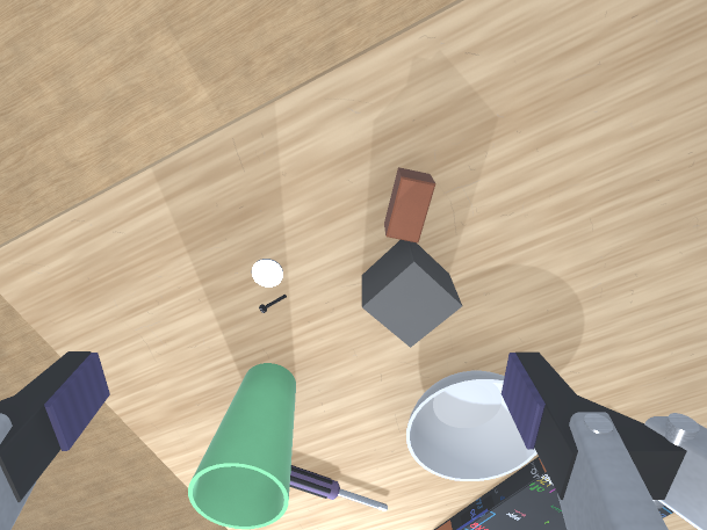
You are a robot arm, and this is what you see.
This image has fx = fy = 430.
The additional distance from the camera to the bolt at <265, 307>, beyond the block at <409, 204>, is 2.5 inches.
The cup at <250, 445> lies at roughly 11.1 inches from the camera.
The bowl at <466, 429> appears at a camera distance of 15.6 inches.
The camera is separated from point <519, 520> by 17.0 inches.
The estimated distance from the coin at <267, 273> to point <362, 474> is 9.6 inches.
